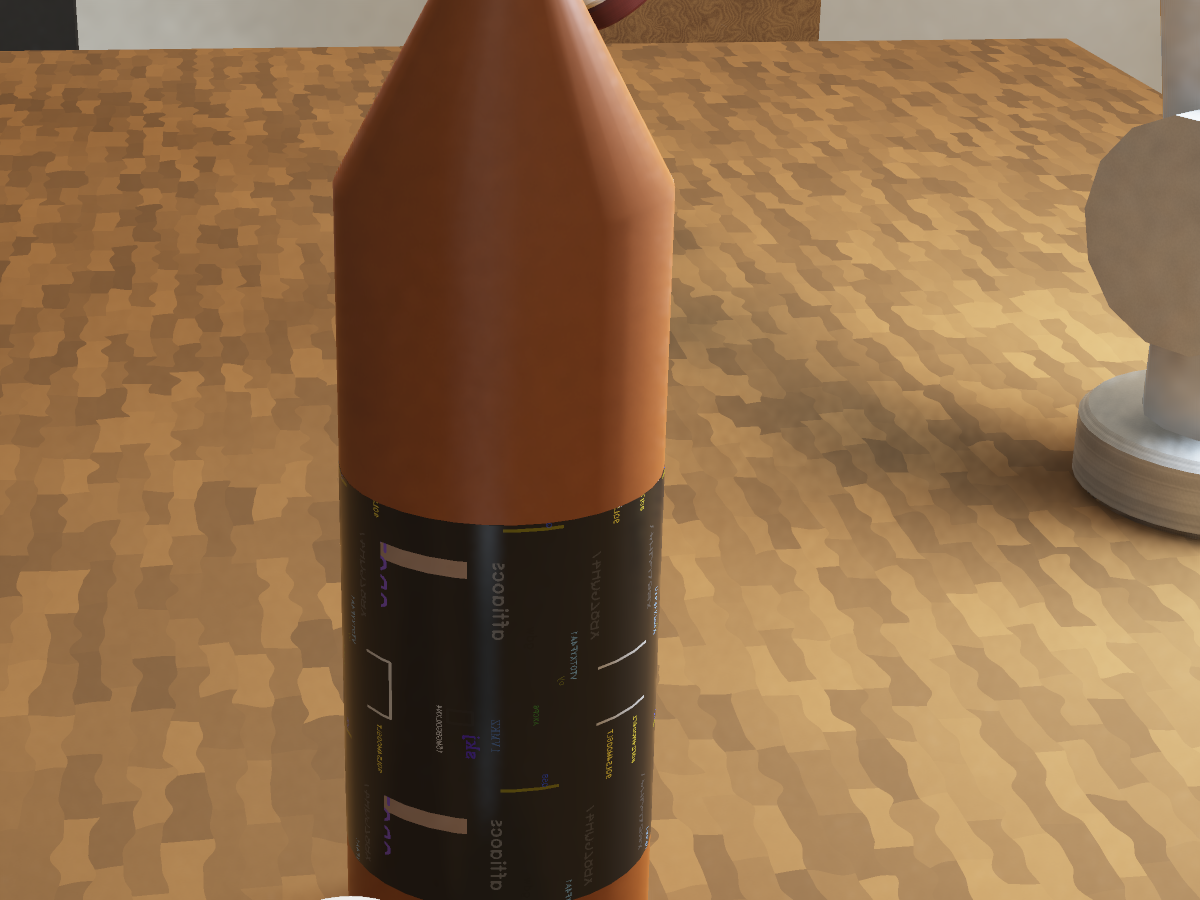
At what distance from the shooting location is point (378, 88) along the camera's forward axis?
1666 mm

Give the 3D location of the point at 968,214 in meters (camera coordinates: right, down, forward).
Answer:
(0.231, -0.148, 1.390)

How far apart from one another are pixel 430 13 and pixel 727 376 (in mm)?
578

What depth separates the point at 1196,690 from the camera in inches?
32.11

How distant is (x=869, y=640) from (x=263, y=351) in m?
0.41

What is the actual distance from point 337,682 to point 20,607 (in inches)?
5.48

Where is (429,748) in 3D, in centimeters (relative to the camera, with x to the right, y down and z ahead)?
(-4.5, 7.9, 58.9)

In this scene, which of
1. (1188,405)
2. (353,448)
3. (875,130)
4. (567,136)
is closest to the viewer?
(567,136)

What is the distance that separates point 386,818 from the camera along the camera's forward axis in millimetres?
606

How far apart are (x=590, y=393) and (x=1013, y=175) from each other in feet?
3.22

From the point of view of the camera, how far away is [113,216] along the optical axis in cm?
134.1

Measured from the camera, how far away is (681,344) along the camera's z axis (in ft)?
3.78

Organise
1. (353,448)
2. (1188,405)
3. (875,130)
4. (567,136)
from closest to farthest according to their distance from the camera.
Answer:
(567,136) → (353,448) → (1188,405) → (875,130)

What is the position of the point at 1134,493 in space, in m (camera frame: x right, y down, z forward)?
(0.228, 0.019, 0.947)

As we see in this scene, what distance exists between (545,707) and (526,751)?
0.54 inches

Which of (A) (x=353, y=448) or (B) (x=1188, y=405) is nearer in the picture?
(A) (x=353, y=448)

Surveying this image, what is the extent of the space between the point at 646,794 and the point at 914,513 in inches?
14.22

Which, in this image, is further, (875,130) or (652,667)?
(875,130)

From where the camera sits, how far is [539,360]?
0.55m

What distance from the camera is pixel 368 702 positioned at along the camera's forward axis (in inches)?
23.57

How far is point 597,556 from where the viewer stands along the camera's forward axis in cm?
57.3

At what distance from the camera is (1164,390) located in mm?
959
